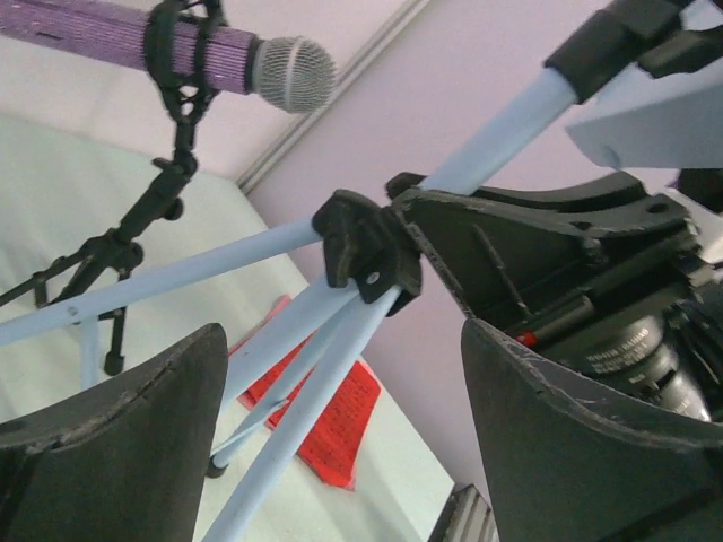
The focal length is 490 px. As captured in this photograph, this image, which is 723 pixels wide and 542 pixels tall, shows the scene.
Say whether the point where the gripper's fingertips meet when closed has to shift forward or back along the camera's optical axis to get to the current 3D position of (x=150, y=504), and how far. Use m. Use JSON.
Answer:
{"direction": "back", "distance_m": 0.059}

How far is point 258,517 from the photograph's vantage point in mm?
449

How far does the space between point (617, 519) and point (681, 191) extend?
0.741 ft

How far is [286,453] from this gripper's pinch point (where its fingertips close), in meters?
0.121

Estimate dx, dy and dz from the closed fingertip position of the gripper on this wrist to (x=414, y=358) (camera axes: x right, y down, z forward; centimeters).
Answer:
(10.1, 14.2, 74.4)

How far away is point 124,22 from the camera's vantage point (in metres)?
0.310

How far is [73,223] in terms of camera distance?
1.724 ft

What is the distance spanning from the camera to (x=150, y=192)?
0.361 meters

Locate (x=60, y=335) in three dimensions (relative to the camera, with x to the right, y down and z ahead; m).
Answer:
(-0.264, 0.057, 0.415)

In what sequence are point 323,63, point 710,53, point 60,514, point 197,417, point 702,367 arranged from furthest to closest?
point 323,63, point 702,367, point 710,53, point 197,417, point 60,514

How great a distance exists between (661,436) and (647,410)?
0.069 feet

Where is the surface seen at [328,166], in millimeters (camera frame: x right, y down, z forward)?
(-67, -205, 952)

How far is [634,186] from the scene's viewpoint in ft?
0.763

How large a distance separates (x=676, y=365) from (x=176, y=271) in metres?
0.264

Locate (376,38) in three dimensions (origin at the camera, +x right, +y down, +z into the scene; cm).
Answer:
(2.7, -43.0, 89.7)

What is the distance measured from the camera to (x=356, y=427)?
2.258 feet

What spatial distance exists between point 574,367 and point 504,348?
143 mm

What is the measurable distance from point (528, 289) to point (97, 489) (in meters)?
0.195

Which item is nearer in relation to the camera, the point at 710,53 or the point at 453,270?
the point at 710,53

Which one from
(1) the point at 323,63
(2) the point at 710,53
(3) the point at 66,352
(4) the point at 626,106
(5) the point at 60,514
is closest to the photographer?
(5) the point at 60,514

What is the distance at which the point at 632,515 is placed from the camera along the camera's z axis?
0.205ft

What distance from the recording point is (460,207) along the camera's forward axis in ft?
0.692

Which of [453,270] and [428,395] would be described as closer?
[453,270]

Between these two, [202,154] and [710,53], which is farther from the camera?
[202,154]

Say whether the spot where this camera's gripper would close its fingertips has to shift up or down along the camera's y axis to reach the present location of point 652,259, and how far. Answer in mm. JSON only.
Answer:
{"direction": "up", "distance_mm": 23}

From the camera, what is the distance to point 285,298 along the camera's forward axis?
80.5 cm

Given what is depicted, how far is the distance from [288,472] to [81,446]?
49.9 cm
